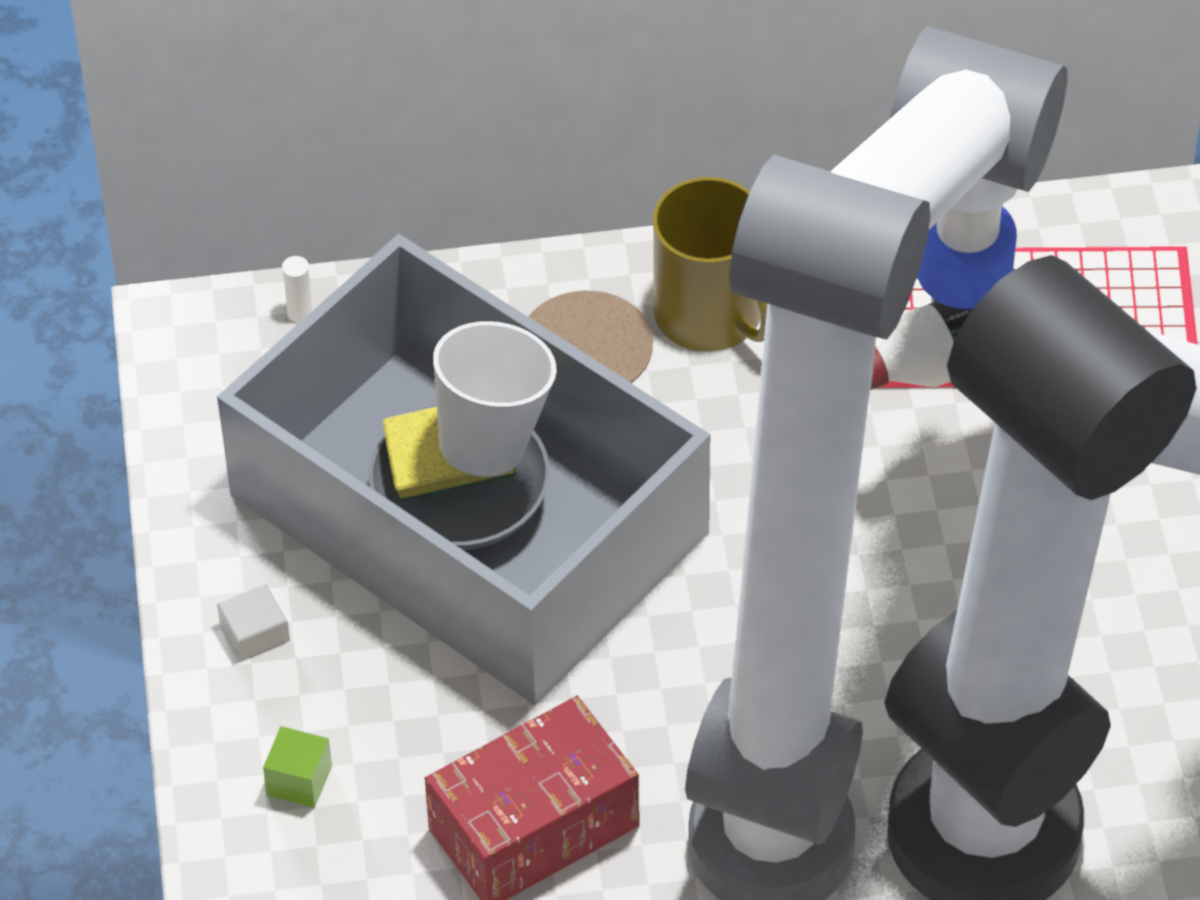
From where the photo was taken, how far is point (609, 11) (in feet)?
11.416

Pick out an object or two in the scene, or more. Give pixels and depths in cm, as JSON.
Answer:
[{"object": "mug", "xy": [701, 267], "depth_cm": 315.6}, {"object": "box", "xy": [533, 801], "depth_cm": 290.8}]

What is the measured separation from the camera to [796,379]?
8.462 ft

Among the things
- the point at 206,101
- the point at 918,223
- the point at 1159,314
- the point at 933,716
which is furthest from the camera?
the point at 206,101

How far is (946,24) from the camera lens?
11.641 ft

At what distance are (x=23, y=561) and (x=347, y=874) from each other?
1.358 metres

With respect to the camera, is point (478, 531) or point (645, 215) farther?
point (645, 215)

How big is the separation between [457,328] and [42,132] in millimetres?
1642

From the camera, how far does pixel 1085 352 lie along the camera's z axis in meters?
2.536

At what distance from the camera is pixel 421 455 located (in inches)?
122.18

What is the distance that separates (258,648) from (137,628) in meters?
1.142

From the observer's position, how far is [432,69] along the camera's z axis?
3506 millimetres

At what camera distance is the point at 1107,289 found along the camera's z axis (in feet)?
10.663

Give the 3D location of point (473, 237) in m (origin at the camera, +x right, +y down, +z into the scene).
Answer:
(-0.111, -0.186, 3.683)

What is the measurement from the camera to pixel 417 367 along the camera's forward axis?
10.585 feet

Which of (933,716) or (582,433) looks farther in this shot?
(582,433)

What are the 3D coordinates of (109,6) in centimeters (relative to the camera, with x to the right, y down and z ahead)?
(-39.5, -35.7, 339.5)

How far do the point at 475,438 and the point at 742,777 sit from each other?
35.0 centimetres
